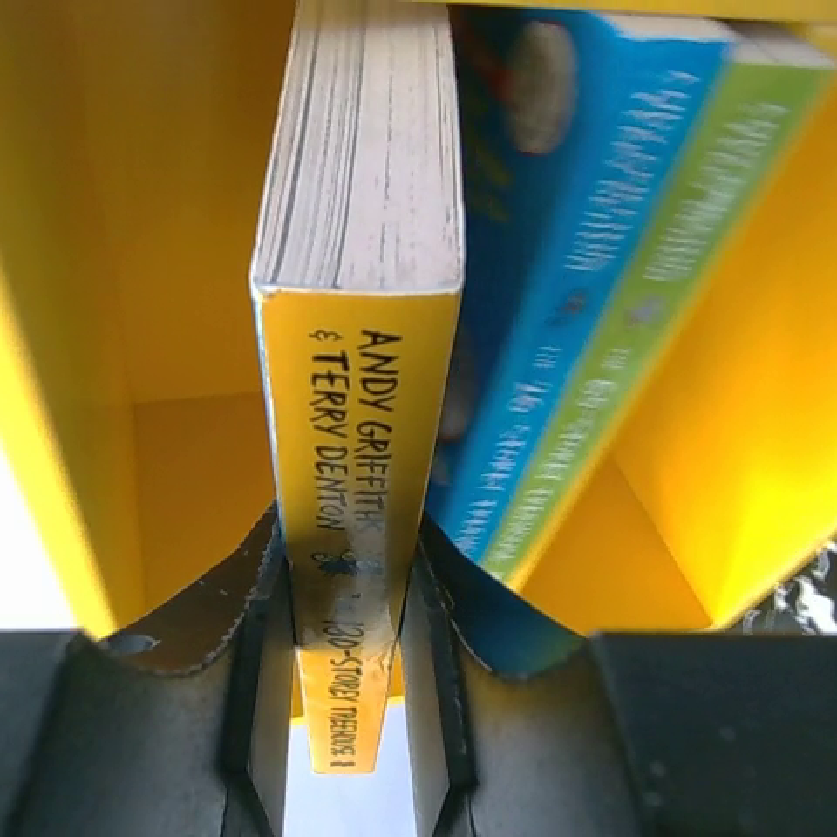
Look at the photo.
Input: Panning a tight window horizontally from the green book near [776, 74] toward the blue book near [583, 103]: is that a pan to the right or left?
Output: Left
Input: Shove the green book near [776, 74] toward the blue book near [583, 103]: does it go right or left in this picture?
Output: Left
